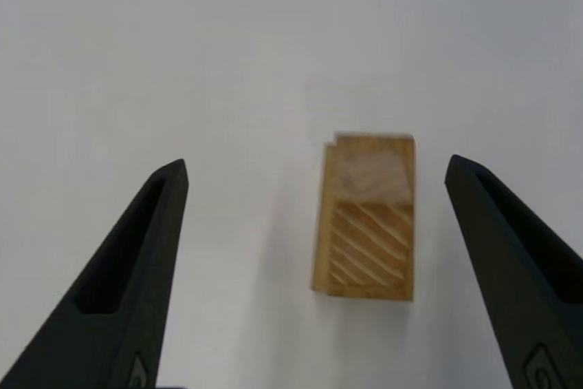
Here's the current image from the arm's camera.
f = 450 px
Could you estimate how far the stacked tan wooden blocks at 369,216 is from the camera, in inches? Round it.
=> About 6 in.
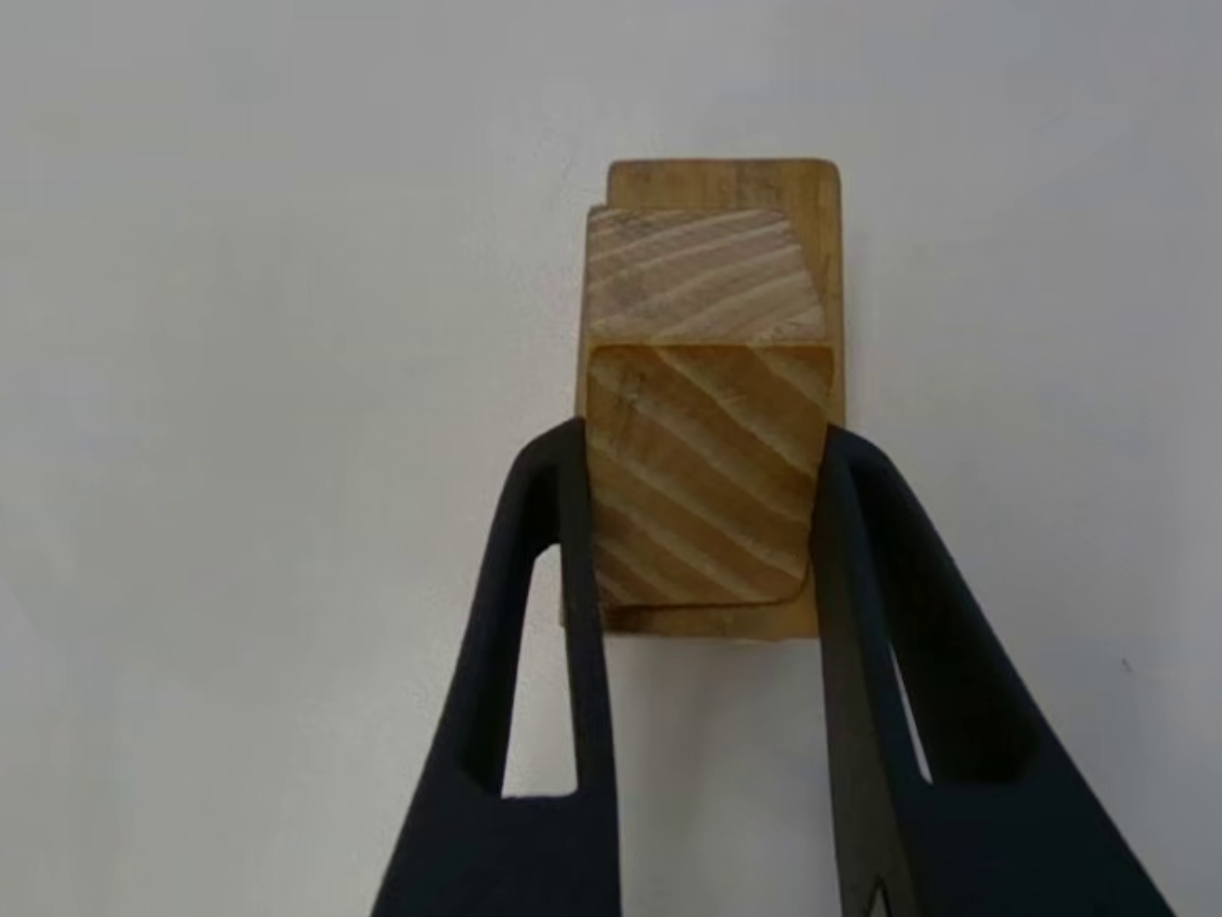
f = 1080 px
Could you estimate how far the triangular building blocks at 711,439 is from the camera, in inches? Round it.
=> About 5 in.
